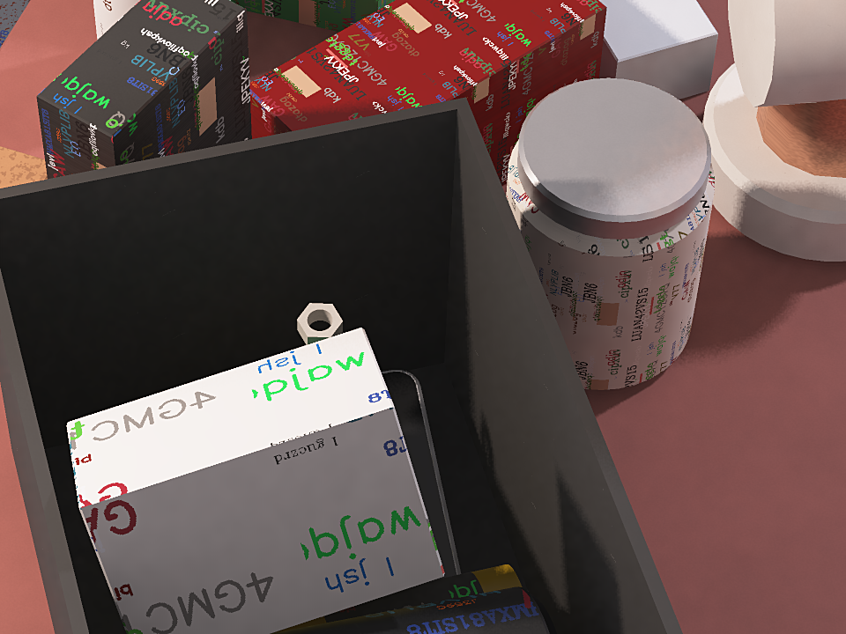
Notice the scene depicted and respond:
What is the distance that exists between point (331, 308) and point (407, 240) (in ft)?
0.180

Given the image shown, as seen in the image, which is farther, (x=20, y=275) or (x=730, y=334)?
(x=730, y=334)

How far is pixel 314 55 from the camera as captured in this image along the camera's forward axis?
1174 mm

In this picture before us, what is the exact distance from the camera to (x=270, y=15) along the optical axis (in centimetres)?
130.6

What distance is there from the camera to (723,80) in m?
1.241

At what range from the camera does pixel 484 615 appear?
37.32 inches

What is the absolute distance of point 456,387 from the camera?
3.793 feet

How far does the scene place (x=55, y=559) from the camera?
0.908 m

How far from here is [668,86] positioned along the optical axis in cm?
126.7

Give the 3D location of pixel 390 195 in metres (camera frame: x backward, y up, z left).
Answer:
(-1.071, 0.050, 0.013)

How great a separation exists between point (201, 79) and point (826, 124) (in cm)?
29.6

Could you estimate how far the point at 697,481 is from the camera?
1.139 metres

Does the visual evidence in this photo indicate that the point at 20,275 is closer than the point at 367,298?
Yes

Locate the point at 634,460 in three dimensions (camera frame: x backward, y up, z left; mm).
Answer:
(-1145, -63, -93)

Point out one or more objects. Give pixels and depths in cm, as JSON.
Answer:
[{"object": "nut", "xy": [319, 313], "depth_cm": 106.4}]

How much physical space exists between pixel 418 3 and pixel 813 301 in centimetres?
22.7

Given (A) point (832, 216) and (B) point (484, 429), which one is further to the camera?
(A) point (832, 216)

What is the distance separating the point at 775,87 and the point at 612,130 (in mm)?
82
